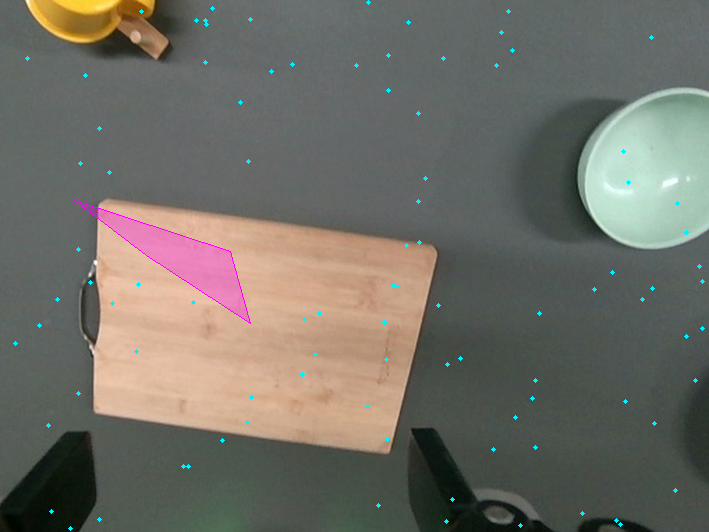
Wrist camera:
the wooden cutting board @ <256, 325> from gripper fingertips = 38.8 cm
